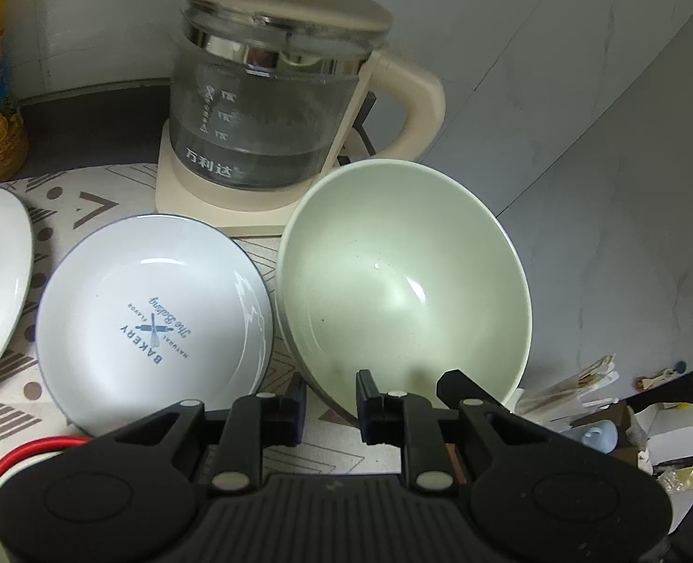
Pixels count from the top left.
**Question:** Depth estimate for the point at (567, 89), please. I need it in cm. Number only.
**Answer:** 49.2

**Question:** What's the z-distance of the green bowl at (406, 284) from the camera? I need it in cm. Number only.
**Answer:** 22.7

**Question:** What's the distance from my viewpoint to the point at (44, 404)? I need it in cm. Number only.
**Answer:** 17.2

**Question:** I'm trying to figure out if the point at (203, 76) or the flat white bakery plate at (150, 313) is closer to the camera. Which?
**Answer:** point at (203, 76)

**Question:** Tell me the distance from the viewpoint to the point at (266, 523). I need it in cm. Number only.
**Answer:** 4.6

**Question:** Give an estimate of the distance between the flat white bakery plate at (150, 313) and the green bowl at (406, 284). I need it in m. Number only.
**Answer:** 0.191

